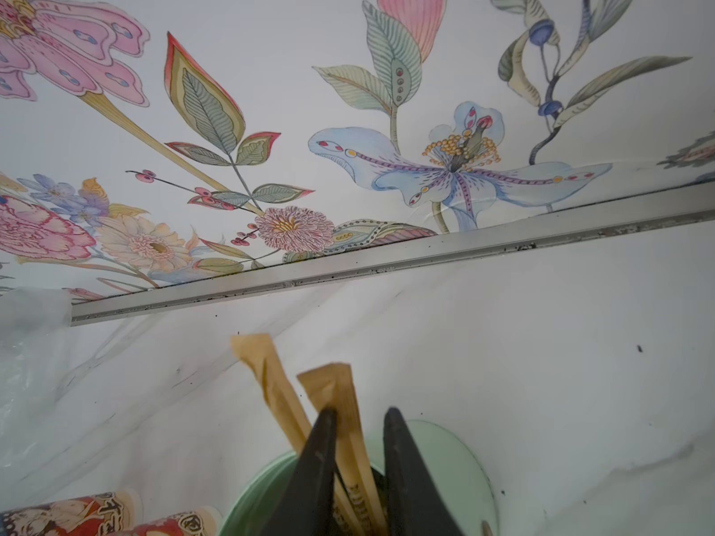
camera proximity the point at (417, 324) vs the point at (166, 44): the point at (166, 44)
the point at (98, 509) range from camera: 0.313 meters
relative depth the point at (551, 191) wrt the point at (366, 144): 0.038 meters
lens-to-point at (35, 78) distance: 0.178 meters
